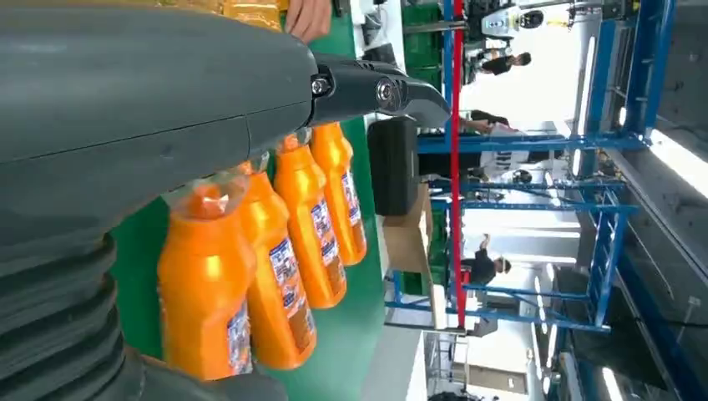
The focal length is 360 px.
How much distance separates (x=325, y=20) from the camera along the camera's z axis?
52.7cm

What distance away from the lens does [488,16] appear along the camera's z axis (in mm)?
3004

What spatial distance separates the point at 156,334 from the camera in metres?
0.318
